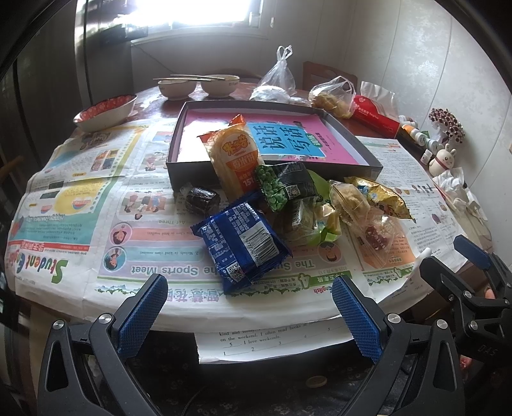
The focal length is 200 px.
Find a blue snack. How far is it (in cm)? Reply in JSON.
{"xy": [244, 247], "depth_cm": 15.2}
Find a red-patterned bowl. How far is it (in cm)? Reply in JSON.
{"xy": [111, 111], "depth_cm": 28.7}
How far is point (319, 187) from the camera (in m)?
0.220
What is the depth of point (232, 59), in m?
1.006
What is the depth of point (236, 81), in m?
0.451
